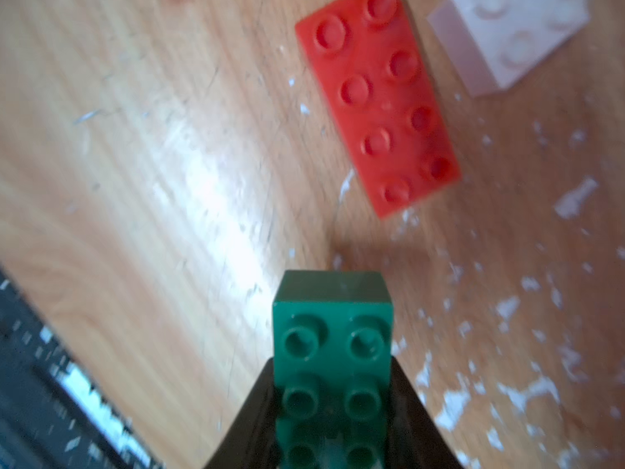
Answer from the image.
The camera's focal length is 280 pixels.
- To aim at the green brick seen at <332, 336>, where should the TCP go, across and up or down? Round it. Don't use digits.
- left: zero centimetres / up: three centimetres
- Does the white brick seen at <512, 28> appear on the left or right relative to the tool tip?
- right
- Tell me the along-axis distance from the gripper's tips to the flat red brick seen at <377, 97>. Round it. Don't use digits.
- three centimetres
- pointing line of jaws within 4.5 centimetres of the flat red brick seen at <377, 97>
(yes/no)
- no
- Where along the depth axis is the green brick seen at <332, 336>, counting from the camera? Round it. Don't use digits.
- seven centimetres
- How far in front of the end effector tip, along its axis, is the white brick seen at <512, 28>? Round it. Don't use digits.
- four centimetres
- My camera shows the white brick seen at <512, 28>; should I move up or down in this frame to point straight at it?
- up
